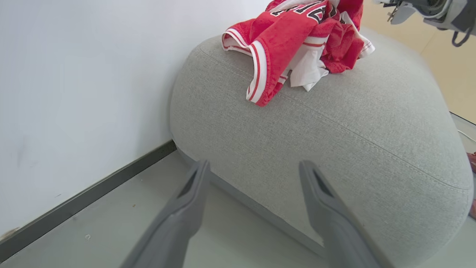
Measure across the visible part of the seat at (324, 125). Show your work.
True size ≈ 49.7 cm
Opposite edges: (201, 42), (464, 220)
Size in pixels = sqrt((464 - 201)^2 + (220 - 42)^2) = 318 px
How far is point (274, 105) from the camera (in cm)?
34.7
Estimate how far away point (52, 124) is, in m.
0.312
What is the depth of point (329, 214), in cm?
7.5
